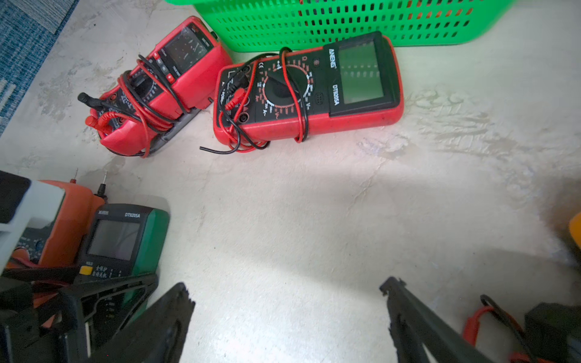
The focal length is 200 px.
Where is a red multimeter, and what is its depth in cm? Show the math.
Location: (329, 88)
Edge pixels: (290, 52), (305, 137)
Apparent size = √((305 − 290)² + (137 − 52)²) = 86 px
True size ≈ 9.0 cm
Depth = focal length × true size / apparent size = 200 × 9.0 / 86 = 20.9 cm
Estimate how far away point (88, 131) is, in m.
0.33
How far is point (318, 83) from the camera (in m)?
0.20
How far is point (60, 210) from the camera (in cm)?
22.7
